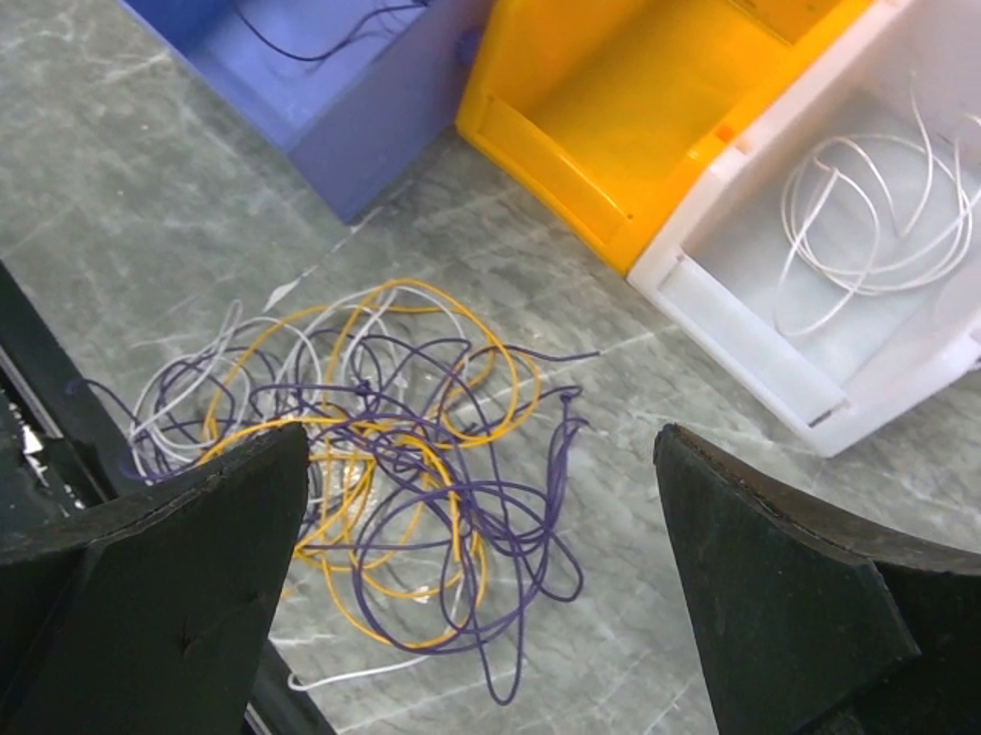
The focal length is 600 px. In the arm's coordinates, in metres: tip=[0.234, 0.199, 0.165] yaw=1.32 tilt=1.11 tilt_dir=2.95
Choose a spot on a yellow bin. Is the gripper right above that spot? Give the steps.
Yellow bin: pixel (604, 100)
Where the gripper would land: (533, 473)
Gap right in the picture ≈ 0.044 m
Gap up in the picture ≈ 0.204 m
Picture right, in the arm's axes = (cos(yaw), sin(yaw)) = (cos(1.32), sin(1.32)) = (0.248, 0.969)
Picture up, in the arm's axes = (-sin(yaw), cos(yaw)) = (-0.969, 0.248)
Move = gap right × picture right + gap up × picture up = 0.044 × (0.248, 0.969) + 0.204 × (-0.969, 0.248) = (-0.187, 0.093) m
New position = tip + move = (0.234, 0.199) + (-0.187, 0.093) = (0.047, 0.292) m
Length of the move = √((-0.187)² + 0.093²) = 0.209 m
Lined up (within 0.02 m)? 0.209 ≥ 0.02, so no
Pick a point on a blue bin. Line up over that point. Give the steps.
Blue bin: pixel (353, 115)
Where the gripper would land: (533, 473)
Gap right in the picture ≈ -0.076 m
Gap up in the picture ≈ 0.161 m
Picture right, in the arm's axes = (cos(yaw), sin(yaw)) = (cos(1.32), sin(1.32)) = (0.248, 0.969)
Picture up, in the arm's axes = (-sin(yaw), cos(yaw)) = (-0.969, 0.248)
Move = gap right × picture right + gap up × picture up = -0.076 × (0.248, 0.969) + 0.161 × (-0.969, 0.248) = (-0.175, -0.034) m
New position = tip + move = (0.234, 0.199) + (-0.175, -0.034) = (0.059, 0.165) m
Length of the move = √((-0.175)² + (-0.034)²) = 0.178 m
Lined up before the move (within 0.02 m)? 0.178 ≥ 0.02, so no
